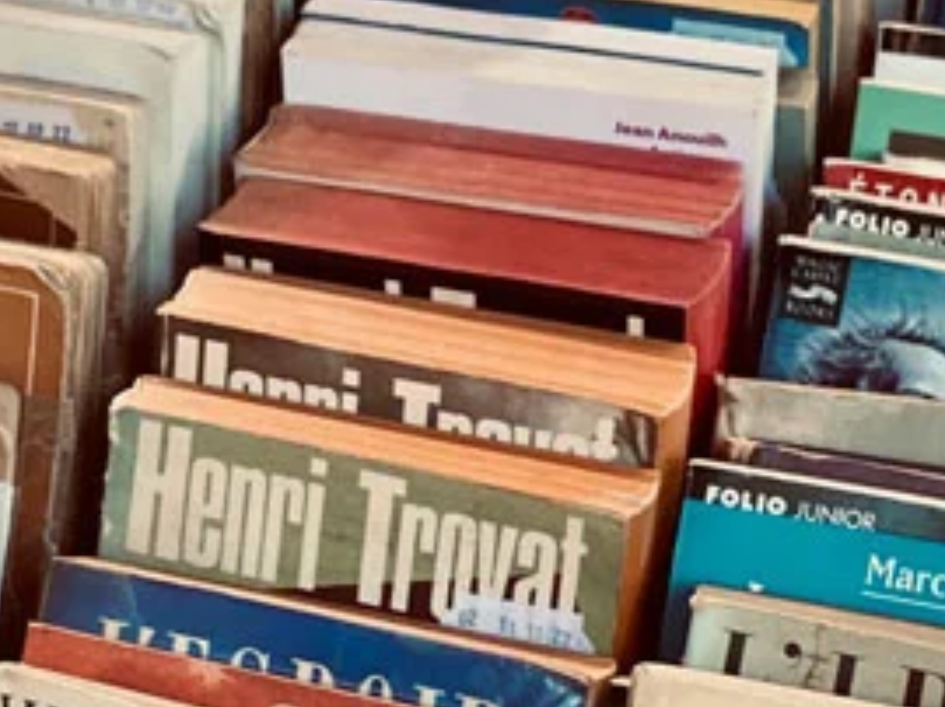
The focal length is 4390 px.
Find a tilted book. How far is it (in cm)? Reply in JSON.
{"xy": [327, 649], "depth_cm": 92.9}
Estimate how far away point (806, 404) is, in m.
0.96
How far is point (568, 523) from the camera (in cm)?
92.8
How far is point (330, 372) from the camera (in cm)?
95.7
